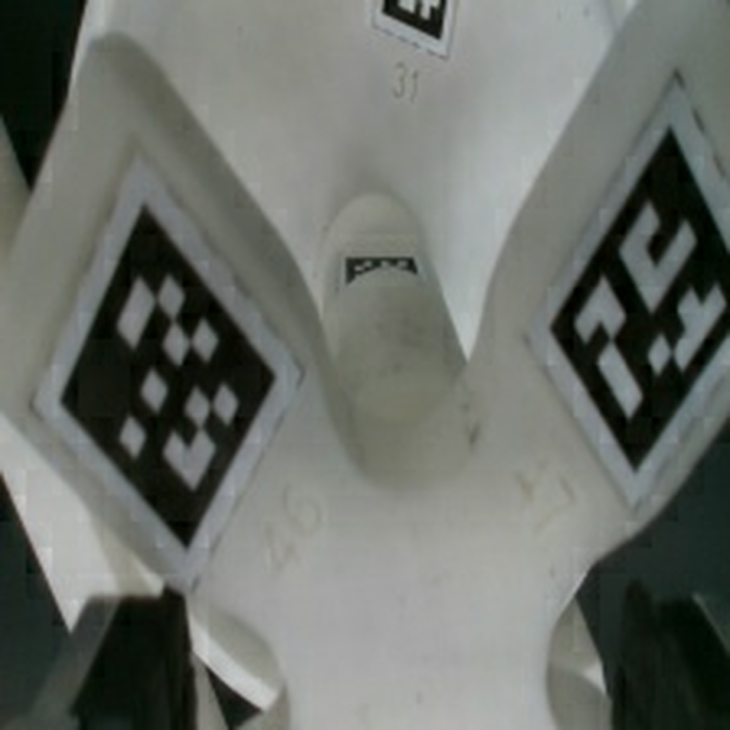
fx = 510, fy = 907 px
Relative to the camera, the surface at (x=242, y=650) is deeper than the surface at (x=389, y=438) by 0.12m.
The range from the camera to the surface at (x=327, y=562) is 0.08m.
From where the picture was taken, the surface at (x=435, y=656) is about 0.08m away.
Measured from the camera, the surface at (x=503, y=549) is 0.07m away.
